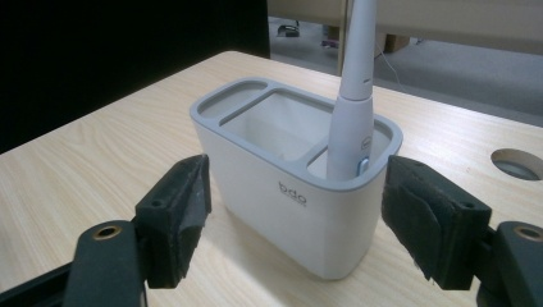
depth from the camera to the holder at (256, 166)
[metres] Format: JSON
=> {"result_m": 0.179}
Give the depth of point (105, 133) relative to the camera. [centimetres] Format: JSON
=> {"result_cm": 41.6}
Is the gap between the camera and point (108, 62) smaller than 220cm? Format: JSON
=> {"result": true}
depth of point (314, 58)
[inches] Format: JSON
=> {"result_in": 82.0}
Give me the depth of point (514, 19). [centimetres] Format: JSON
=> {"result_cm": 111.7}
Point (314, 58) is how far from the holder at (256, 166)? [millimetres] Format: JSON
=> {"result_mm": 2063}
